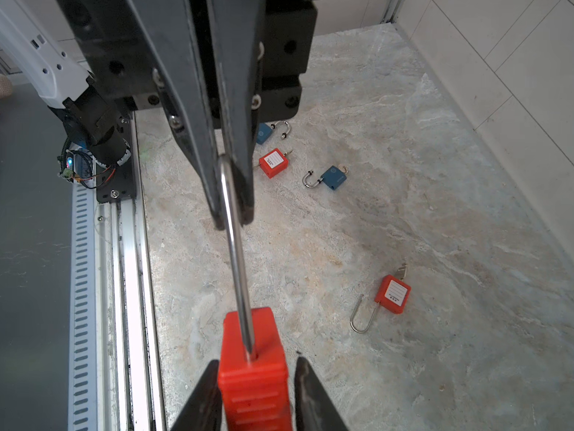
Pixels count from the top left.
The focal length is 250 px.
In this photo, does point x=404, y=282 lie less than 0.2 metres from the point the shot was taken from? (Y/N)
N

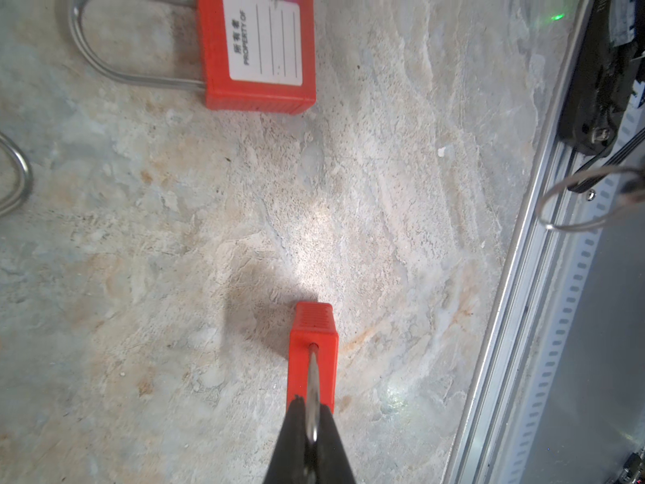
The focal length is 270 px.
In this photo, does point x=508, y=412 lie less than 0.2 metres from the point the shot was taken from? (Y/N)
N

